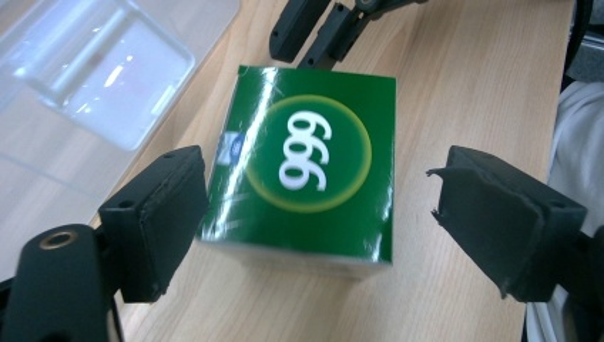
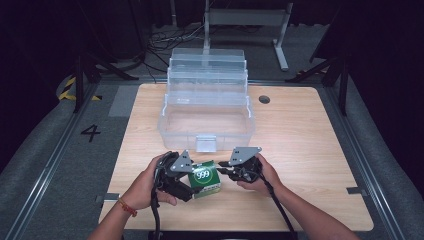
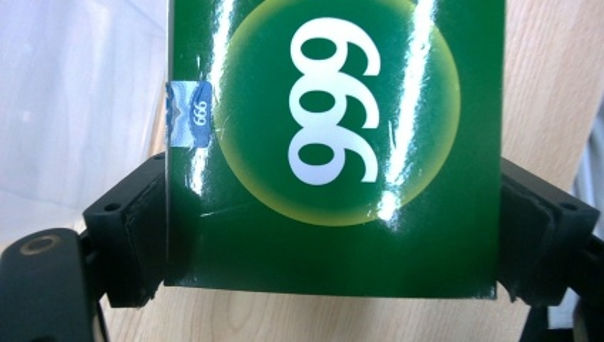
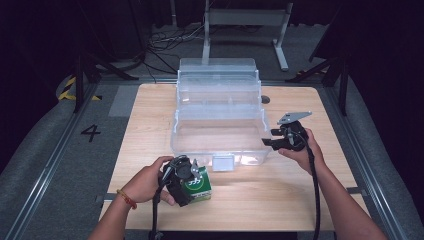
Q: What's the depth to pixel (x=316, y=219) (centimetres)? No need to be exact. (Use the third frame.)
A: Approximately 7 centimeters.
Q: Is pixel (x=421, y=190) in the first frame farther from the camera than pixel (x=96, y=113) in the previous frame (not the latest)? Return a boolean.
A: True
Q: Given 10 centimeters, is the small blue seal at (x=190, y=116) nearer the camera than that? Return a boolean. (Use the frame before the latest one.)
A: True
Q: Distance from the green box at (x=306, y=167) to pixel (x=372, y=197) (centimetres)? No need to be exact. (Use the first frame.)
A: Approximately 3 centimeters.
